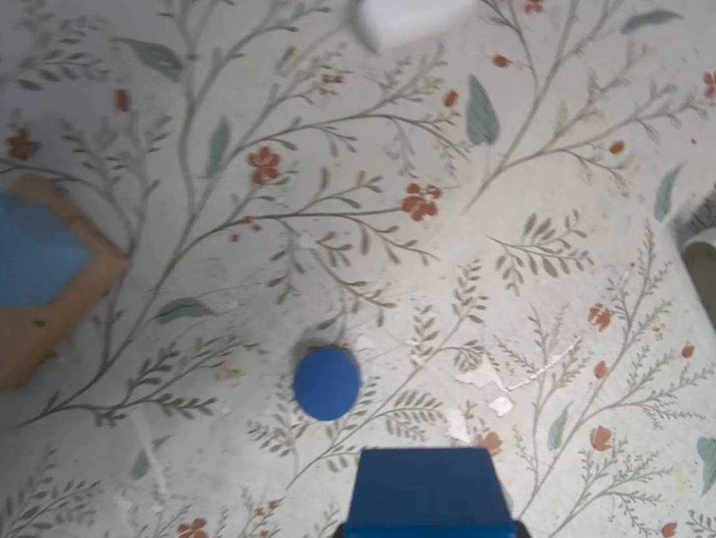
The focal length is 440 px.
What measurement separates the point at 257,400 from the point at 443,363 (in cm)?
9.0

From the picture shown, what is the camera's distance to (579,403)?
0.20 m

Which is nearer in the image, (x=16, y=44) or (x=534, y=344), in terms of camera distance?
(x=534, y=344)

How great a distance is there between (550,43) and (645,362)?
15.8 cm

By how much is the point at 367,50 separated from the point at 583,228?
0.13 meters

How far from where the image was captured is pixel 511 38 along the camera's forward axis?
0.22 metres

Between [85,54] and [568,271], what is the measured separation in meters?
0.25

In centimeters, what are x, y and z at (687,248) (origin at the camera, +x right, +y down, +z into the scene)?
(16.3, -0.9, 19.7)

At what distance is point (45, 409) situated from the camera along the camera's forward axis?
0.22 meters

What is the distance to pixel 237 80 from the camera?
0.23 metres

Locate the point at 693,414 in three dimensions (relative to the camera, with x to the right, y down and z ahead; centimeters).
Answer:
(17.1, 7.0, 20.0)

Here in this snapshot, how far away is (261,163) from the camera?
22.3 centimetres

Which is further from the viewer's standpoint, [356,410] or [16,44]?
[16,44]

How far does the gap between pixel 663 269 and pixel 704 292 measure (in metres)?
0.02

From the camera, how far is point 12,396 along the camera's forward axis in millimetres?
224

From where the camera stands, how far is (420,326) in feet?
0.70

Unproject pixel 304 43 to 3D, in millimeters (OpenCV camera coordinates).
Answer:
(-23, -100, 225)

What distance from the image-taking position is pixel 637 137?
8.31 inches

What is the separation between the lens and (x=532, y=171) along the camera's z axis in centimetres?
21.4

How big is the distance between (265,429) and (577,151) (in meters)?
0.20
